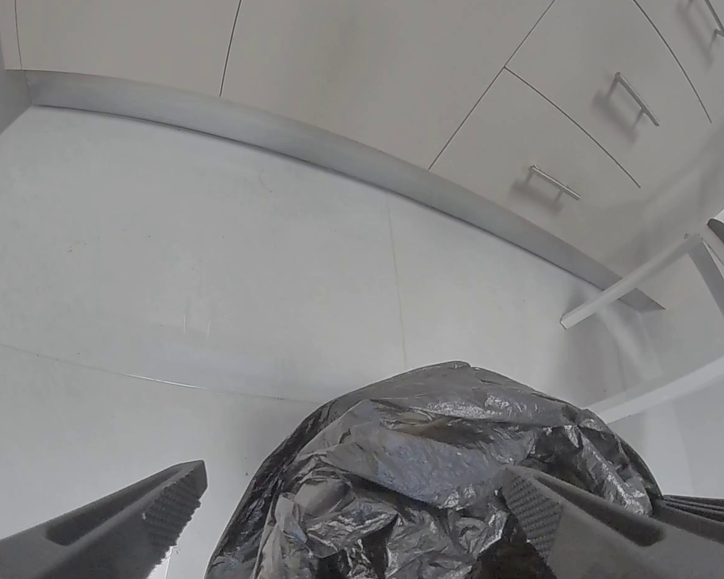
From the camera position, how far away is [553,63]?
0.397 m

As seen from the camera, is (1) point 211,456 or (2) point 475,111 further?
(2) point 475,111

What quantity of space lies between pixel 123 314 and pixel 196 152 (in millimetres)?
336

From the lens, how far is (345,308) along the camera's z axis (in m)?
0.465

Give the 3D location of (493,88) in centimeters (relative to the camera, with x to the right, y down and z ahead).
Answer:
(20.9, -32.0, 44.3)

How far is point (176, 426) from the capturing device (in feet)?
0.933

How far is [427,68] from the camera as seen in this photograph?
0.423m

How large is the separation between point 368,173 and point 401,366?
405 millimetres

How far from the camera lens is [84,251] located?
1.088 feet

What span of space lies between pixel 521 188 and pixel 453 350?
0.365 metres

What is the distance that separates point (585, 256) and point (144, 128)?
1.144 metres

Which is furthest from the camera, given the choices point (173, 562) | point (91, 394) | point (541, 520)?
point (91, 394)

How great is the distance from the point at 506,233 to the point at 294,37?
66.3 centimetres

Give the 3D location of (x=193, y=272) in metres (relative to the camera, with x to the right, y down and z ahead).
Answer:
(-0.222, -0.025, 0.389)

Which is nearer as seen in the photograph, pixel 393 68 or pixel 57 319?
pixel 57 319

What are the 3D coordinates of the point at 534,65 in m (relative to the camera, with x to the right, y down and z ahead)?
(0.266, -0.347, 0.404)

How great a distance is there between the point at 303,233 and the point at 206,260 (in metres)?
0.163

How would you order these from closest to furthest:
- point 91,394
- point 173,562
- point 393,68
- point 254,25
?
point 173,562, point 91,394, point 254,25, point 393,68

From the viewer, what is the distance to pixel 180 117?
1.674ft

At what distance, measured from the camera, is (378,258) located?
1.821 ft

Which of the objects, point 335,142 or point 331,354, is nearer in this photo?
point 331,354

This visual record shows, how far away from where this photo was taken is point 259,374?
14.06 inches

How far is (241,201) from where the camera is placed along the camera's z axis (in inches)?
19.32
